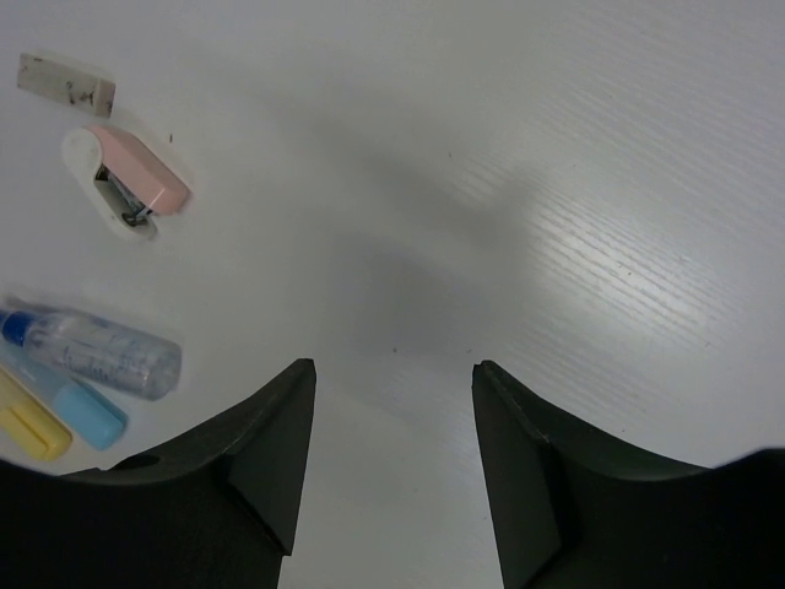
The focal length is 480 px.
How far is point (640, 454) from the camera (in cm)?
7.6
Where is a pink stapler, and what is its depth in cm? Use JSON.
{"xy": [129, 182], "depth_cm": 25.7}
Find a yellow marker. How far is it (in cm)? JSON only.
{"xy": [27, 430], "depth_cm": 31.8}
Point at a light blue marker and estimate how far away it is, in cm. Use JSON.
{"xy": [76, 414], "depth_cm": 30.4}
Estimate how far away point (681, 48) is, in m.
0.216
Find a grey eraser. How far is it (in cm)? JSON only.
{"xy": [68, 76], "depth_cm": 27.6}
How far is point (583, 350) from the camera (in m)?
0.248
